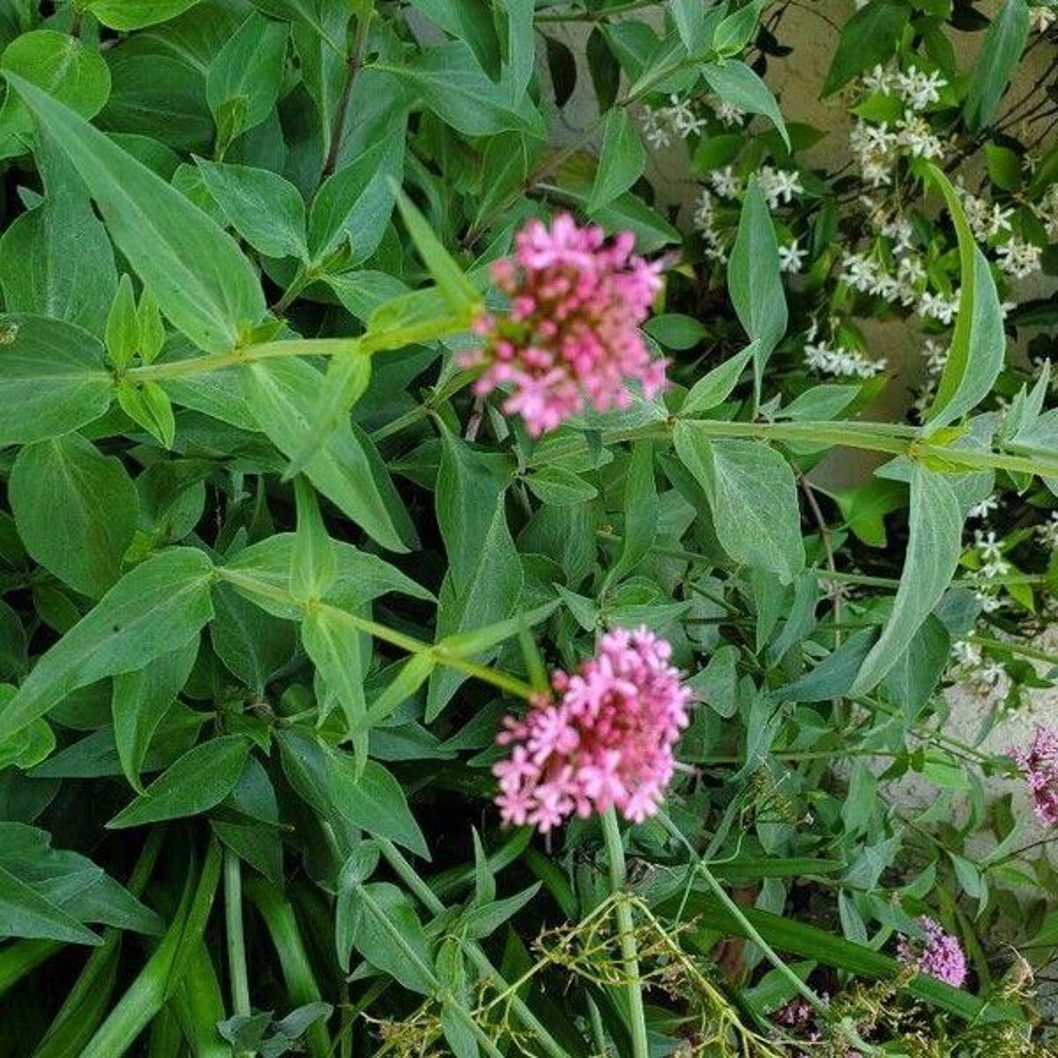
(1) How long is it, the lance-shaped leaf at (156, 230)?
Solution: 0.074 m.
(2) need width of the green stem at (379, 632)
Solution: 0.003 m.
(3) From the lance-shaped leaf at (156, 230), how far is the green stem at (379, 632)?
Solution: 0.098 m.
